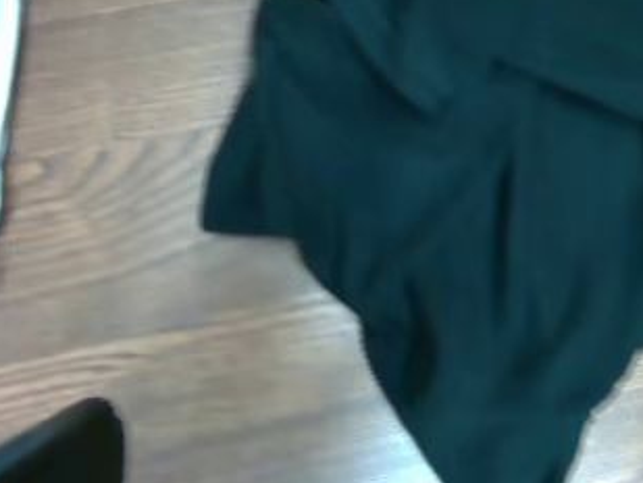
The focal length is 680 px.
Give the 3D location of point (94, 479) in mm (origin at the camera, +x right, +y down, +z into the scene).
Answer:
(-29, 31, 95)

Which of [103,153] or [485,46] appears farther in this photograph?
[103,153]

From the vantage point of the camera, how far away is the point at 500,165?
0.429 m

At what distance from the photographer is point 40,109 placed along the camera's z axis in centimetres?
46.3

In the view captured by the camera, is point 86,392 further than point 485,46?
Yes

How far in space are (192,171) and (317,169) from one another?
87 mm

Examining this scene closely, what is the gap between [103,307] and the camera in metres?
0.458

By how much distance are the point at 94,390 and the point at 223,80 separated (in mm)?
214

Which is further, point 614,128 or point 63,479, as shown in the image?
point 614,128

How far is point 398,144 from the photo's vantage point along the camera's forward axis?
42.5 centimetres

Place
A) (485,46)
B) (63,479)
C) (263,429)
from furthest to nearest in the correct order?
(263,429) → (485,46) → (63,479)

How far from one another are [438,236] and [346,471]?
0.163 meters

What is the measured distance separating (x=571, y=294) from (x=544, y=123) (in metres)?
0.115

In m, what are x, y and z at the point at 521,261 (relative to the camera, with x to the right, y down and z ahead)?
(0.130, 0.013, 0.428)

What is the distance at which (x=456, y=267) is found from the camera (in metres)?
0.430

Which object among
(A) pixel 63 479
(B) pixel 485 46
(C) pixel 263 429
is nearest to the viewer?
(A) pixel 63 479

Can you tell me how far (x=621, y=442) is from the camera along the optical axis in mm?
442

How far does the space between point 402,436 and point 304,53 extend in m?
0.256

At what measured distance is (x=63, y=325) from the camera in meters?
0.458

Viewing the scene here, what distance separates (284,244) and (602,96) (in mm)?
234

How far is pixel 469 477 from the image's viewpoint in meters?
0.430

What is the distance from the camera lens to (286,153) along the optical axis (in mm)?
427

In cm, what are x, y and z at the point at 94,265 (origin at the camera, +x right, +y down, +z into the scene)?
(-14.2, 1.4, 45.9)
